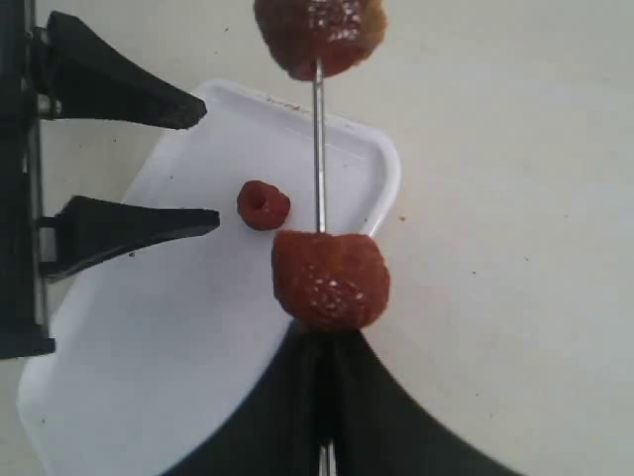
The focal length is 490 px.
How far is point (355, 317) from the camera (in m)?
0.10
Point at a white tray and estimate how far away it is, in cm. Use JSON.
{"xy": [168, 331], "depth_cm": 28.7}
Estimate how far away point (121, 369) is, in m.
0.30
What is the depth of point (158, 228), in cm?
18.3
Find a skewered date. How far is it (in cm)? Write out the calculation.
Location: (331, 280)
Endpoints: (273, 279), (389, 285)
Size in pixels = sqrt((389 - 273)**2 + (285 - 279)**2) = 116 px
Real size ~ 2.5 cm
Distance from the camera = focal length * real size / size in pixels = 490 * 2.5 / 116 = 10.6 cm
